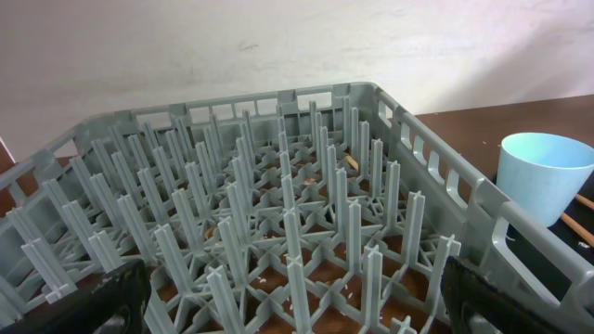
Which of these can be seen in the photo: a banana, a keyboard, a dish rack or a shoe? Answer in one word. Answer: Rack
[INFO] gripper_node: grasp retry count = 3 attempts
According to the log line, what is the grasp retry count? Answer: 3 attempts
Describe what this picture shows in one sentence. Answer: A grey plastic rack with rows of upright pegs sits on a brown surface against a pale wall, with a light blue cup to its right and dark gripper parts at the lower edges.
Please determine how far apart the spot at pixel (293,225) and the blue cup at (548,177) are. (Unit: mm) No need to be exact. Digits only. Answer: 242
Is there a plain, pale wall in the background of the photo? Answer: Yes, there is.
